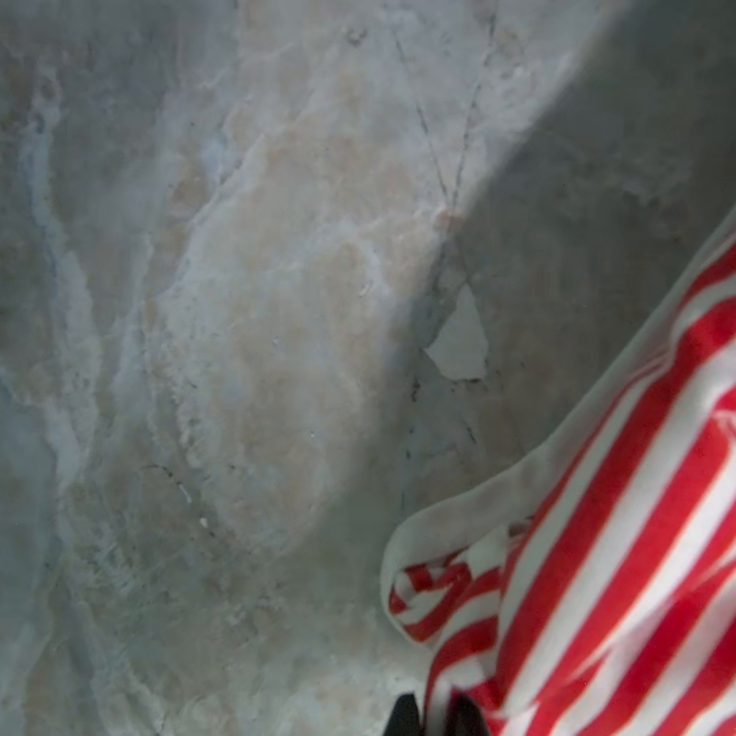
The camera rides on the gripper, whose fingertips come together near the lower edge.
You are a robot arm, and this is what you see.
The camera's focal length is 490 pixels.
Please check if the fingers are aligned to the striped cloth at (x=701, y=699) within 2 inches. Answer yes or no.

no

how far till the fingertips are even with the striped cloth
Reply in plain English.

The striped cloth: 0.5 inches.

